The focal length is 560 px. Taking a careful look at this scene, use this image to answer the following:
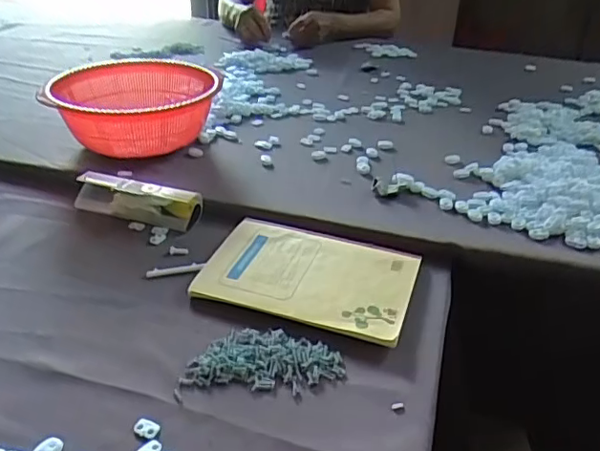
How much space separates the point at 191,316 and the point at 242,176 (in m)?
0.313

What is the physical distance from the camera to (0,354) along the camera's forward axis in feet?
1.601

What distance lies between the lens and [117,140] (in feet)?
2.449

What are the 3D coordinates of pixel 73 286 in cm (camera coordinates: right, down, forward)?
(-23.3, 6.2, 57.2)

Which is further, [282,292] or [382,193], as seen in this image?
[382,193]

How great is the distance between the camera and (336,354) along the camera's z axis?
19.41 inches

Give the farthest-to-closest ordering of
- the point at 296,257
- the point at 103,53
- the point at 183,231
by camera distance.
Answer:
the point at 103,53
the point at 183,231
the point at 296,257

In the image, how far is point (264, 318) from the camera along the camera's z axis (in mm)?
522

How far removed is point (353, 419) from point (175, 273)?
0.255 meters

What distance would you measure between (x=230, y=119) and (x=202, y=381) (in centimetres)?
55.2

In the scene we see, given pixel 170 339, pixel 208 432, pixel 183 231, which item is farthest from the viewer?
pixel 183 231

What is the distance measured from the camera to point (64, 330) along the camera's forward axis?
520mm

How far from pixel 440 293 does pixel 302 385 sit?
7.45 inches

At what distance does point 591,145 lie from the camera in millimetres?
878

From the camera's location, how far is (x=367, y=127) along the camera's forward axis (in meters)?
0.927

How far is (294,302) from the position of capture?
0.538 m

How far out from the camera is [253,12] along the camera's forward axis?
1.285 metres

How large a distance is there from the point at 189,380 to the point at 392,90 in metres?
0.806

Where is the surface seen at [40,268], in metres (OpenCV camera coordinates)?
(-0.274, 0.046, 0.588)

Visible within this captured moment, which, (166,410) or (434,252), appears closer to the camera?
(166,410)

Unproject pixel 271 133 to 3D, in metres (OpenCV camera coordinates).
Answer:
(-0.044, -0.145, 0.874)

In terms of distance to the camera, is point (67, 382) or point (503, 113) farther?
point (503, 113)

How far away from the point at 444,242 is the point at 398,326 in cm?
15.5
